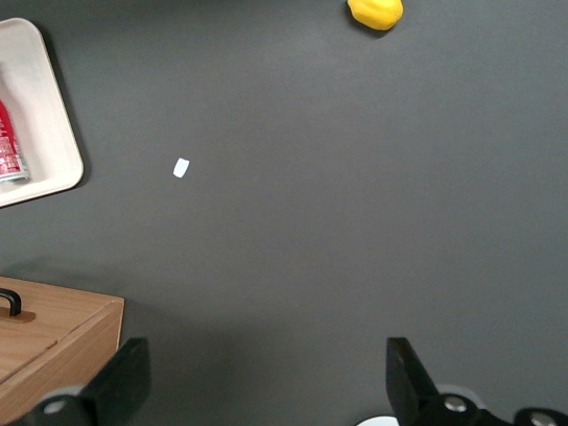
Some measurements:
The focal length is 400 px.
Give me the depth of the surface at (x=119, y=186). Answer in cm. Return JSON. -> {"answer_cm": 65.3}
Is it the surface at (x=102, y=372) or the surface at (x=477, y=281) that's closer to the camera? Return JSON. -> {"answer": "surface at (x=102, y=372)"}
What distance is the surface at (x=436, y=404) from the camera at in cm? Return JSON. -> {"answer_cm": 9.6}
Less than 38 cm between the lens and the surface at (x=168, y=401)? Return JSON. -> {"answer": false}
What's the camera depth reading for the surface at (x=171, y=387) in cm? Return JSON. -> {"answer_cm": 69.4}
